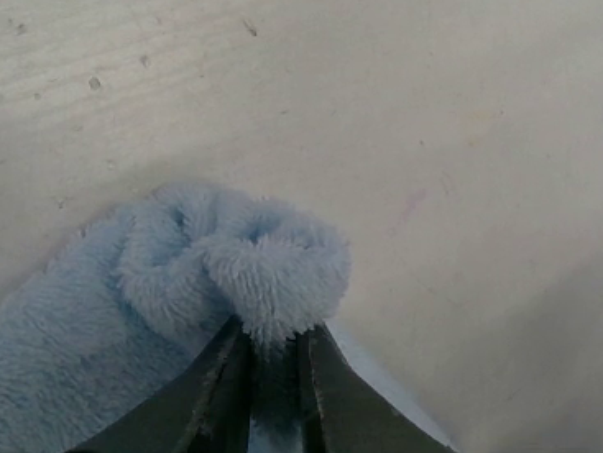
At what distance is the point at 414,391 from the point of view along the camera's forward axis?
0.682 ft

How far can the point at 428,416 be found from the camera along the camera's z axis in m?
0.212

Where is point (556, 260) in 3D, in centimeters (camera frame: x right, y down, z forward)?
(9.4, 1.2, 23.4)

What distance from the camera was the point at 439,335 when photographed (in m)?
0.211

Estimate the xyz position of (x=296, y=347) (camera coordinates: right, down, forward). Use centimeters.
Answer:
(-0.1, 2.7, 14.3)

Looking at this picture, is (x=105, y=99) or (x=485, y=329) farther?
(x=485, y=329)

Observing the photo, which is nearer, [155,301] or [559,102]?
[155,301]

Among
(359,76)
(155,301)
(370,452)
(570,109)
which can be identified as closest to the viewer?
(370,452)

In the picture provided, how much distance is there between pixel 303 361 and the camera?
0.115m

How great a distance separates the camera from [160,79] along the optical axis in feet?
0.523

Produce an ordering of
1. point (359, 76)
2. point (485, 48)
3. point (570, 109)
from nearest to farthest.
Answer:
point (359, 76) < point (485, 48) < point (570, 109)

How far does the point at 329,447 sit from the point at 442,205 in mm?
141

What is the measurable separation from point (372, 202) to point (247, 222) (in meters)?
0.055

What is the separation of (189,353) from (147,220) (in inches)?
1.33

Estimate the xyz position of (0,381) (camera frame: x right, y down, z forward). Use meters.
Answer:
(-0.069, 0.036, 0.147)

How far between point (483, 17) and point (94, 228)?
14.0 centimetres

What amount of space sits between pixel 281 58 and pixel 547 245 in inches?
4.84

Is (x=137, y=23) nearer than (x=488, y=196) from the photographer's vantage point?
Yes

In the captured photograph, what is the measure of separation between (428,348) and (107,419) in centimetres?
10.3

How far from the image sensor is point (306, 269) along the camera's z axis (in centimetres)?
14.3

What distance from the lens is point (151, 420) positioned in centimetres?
8.7

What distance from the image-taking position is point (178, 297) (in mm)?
146

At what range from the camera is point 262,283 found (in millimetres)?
142
